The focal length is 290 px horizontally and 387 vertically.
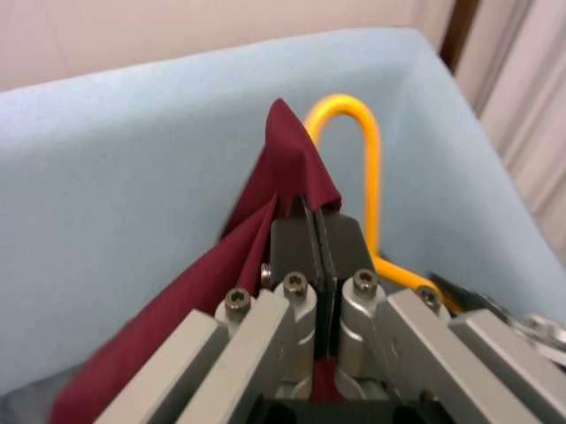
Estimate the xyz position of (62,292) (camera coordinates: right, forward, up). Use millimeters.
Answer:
(-386, 502, -106)

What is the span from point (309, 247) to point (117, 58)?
20.15 inches

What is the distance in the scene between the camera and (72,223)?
451mm

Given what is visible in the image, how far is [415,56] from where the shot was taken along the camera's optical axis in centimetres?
53.2

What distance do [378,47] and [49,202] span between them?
574mm

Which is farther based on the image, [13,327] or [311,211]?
[13,327]

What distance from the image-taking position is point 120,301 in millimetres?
555

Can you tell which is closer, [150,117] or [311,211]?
[311,211]

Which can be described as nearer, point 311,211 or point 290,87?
point 311,211

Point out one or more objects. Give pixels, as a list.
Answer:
- yellow hanger [371,177]
- garment [292,169]

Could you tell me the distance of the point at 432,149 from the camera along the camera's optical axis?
52.7cm

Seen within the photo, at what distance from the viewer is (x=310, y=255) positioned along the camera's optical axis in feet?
0.349

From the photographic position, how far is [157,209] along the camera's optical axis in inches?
19.55

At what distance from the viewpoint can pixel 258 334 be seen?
0.072 m

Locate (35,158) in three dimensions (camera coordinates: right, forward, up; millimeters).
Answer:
(-339, 394, 56)

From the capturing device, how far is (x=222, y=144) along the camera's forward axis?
48.6 cm

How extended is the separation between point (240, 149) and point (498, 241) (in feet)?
1.421

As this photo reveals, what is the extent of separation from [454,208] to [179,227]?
501 mm
